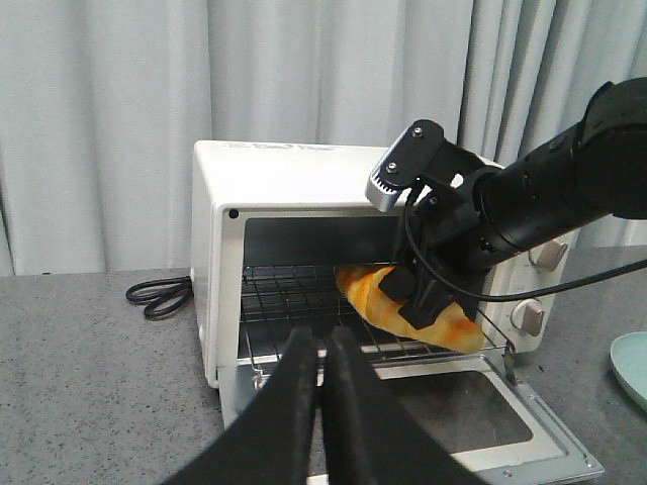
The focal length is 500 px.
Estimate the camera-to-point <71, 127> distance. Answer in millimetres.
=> 589 millimetres
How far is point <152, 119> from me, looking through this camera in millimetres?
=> 622 millimetres
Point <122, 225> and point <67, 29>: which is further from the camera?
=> point <122, 225>
